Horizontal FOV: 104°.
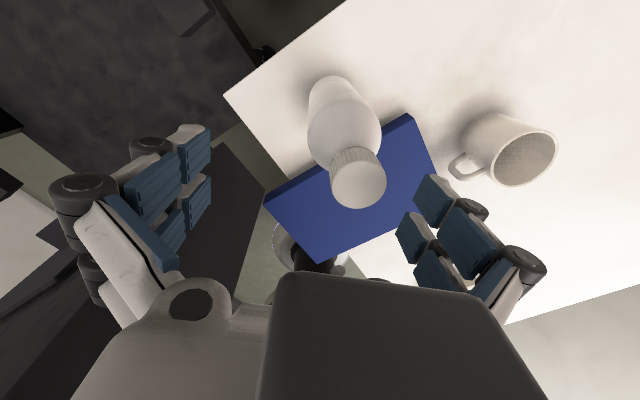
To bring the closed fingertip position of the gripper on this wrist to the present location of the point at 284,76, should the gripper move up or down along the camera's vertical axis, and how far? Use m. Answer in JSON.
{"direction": "up", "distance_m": 0.170}

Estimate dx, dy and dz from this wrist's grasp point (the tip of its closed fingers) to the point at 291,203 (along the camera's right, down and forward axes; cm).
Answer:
(-4.7, 1.3, 28.6)

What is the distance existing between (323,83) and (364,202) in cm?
21.2

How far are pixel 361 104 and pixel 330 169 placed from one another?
0.08 meters

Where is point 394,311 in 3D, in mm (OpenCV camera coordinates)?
(9, 14, 31)

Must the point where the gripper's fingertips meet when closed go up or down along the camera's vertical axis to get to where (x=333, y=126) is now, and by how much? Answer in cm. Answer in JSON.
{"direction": "up", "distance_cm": 5.1}

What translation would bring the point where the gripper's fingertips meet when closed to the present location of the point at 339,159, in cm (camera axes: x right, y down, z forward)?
(1.6, -1.9, 1.5)

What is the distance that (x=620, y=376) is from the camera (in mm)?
1499

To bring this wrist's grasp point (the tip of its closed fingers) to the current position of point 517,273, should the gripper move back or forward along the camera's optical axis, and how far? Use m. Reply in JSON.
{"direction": "back", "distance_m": 0.064}

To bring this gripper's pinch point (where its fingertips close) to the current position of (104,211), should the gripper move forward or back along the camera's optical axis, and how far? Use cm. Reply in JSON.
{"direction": "back", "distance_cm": 8.4}

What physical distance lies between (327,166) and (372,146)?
39mm

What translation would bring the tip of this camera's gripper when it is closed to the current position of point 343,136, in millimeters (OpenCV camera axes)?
(21, -41, 39)

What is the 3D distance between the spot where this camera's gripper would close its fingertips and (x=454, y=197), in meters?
0.07

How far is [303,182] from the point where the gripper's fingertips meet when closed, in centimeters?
26.6

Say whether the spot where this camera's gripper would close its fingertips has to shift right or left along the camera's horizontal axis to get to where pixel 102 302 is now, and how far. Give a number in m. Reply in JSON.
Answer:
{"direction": "left", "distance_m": 0.074}

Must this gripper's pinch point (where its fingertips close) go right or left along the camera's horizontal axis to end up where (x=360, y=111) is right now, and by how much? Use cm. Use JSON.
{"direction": "right", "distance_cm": 3.7}

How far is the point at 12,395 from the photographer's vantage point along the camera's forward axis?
0.318 ft

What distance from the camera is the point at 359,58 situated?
0.35m

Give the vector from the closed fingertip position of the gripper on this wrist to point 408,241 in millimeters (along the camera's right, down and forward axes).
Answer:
(56, 32, 0)

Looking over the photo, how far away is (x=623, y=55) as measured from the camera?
35.5cm
